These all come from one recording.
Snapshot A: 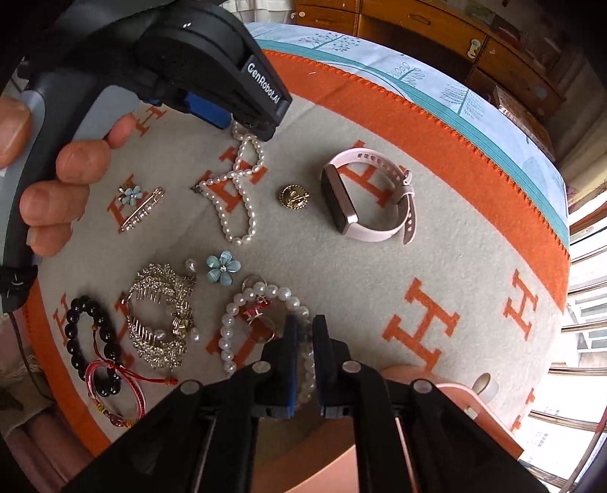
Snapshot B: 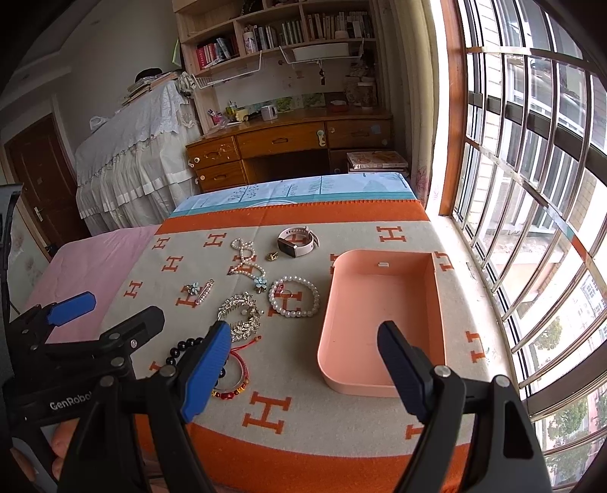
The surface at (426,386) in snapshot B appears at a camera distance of 6.4cm.
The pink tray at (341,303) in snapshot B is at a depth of 29.8cm.
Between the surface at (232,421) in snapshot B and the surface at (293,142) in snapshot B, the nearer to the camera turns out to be the surface at (232,421) in snapshot B.
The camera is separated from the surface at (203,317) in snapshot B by 32.0cm.
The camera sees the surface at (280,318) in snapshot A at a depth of 13.6cm.
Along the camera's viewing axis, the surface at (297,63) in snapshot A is 20.4cm out.
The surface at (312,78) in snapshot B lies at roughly 122.6cm from the camera.
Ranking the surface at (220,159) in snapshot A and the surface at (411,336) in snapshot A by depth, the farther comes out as the surface at (220,159) in snapshot A.
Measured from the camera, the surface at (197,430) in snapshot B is 19.6cm away.
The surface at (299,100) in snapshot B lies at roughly 135.8cm from the camera.
